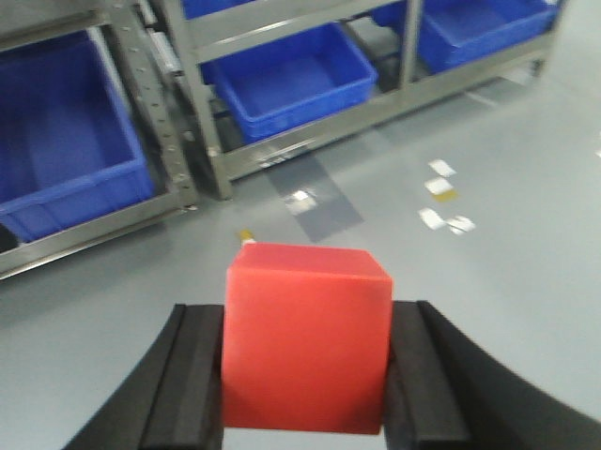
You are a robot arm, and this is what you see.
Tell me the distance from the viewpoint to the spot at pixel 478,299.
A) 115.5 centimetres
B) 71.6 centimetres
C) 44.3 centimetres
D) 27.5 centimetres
A
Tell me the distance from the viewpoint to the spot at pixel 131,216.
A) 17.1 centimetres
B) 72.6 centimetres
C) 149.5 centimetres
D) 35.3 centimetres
C
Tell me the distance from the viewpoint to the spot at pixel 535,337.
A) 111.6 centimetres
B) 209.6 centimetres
A
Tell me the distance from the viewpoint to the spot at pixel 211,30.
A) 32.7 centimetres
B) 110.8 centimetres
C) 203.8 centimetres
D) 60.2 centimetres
B
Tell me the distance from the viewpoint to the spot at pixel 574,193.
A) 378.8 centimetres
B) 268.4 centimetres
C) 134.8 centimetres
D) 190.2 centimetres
C
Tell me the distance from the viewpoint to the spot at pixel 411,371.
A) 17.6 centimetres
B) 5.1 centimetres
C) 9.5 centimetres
C
